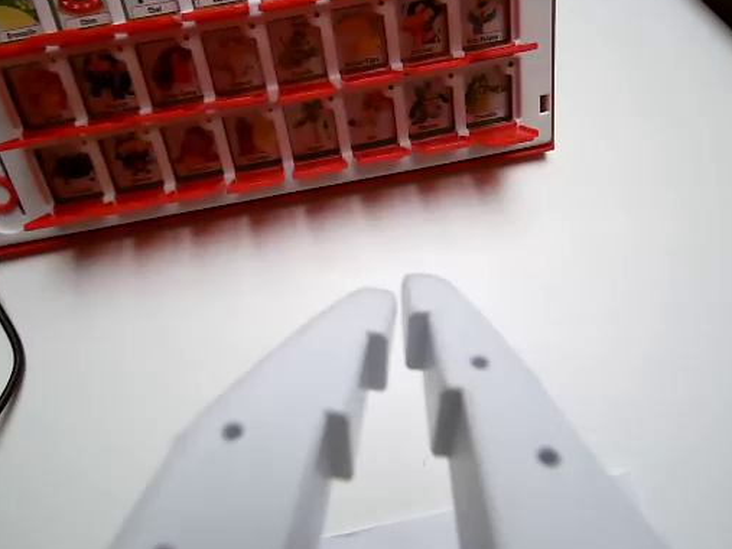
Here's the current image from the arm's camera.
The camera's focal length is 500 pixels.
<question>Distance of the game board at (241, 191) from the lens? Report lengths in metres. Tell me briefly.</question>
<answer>Roughly 0.239 meters.</answer>
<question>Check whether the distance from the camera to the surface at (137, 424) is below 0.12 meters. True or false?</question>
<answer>False</answer>
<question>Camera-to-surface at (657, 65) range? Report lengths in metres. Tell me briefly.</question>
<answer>The camera is 0.300 meters from the surface at (657, 65).</answer>
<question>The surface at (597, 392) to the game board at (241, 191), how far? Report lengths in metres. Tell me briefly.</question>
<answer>That's roughly 0.189 meters.</answer>
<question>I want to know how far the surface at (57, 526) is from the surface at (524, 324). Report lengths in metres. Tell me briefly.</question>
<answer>Around 0.226 meters.</answer>
